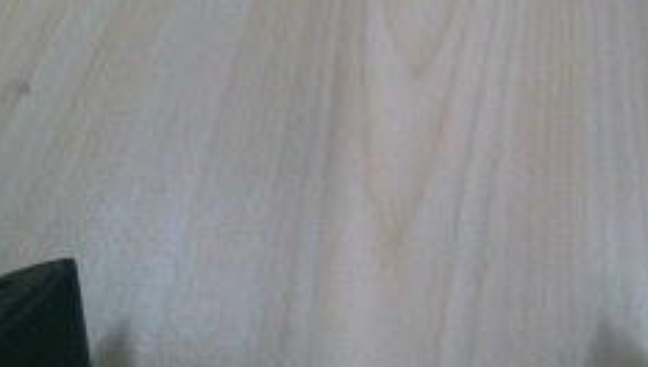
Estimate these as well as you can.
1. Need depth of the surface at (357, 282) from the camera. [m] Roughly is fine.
0.10
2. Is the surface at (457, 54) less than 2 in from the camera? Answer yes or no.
No
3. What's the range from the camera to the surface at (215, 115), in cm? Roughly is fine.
12
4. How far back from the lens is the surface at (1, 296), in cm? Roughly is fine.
7
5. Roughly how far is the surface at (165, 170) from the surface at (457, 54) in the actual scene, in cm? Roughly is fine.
7
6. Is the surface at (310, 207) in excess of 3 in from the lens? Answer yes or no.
Yes
